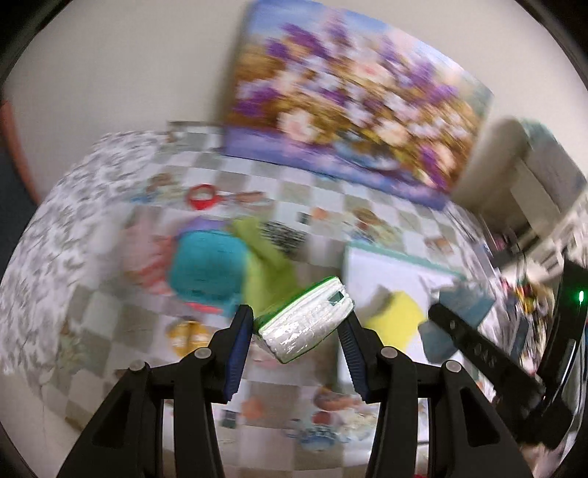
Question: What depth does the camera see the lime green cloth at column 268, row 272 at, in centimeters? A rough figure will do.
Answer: Approximately 31 cm.

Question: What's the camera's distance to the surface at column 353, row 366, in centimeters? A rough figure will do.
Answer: Approximately 8 cm.

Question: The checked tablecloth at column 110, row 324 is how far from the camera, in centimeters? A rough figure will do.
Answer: Approximately 23 cm.

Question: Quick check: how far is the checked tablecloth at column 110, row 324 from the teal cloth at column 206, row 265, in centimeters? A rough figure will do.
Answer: Approximately 19 cm.

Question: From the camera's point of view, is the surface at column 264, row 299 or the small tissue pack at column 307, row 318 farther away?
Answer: The surface at column 264, row 299.

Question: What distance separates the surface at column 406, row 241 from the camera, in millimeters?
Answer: Approximately 428 mm.

